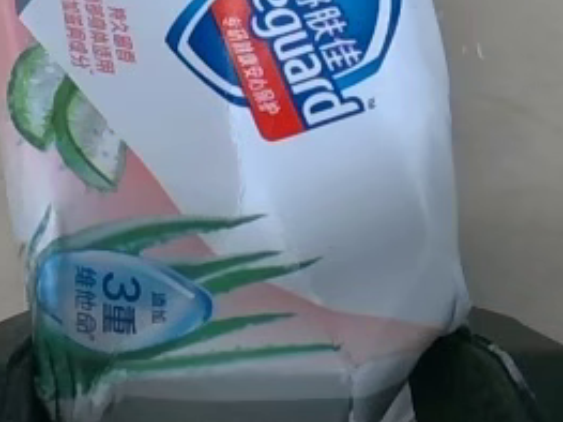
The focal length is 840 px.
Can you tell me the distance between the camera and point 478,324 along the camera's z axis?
3.52 inches

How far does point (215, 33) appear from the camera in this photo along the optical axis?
9.6 centimetres

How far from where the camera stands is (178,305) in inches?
3.24

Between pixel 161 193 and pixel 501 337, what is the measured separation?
36 millimetres

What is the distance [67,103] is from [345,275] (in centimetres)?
3.5

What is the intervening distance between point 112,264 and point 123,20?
30 mm

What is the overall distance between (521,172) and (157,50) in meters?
0.06

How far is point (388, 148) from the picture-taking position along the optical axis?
0.09m

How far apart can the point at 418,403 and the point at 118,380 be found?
3.6 centimetres

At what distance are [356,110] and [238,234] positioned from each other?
0.02 m

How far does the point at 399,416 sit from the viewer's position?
3.92 inches

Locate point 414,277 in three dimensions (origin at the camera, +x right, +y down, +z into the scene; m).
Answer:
(0.013, 0.007, 0.087)

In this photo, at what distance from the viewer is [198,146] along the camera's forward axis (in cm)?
8.9

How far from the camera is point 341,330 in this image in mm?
84

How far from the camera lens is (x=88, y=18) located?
0.10 meters

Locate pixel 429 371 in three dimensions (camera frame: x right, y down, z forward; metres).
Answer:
(0.016, 0.018, 0.095)

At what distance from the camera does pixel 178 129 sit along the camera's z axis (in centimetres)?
9.0

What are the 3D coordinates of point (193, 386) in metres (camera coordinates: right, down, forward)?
(-0.009, 0.017, 0.082)
